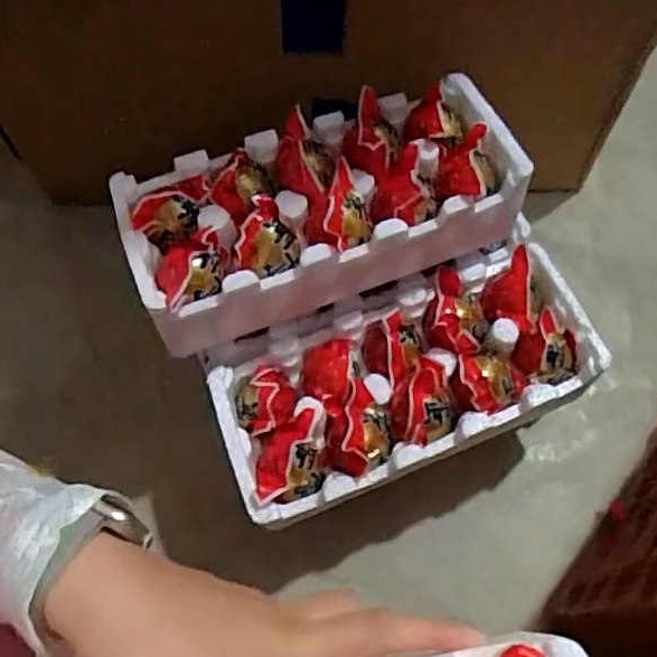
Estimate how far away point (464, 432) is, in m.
0.493
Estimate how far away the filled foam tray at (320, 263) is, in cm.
50.9
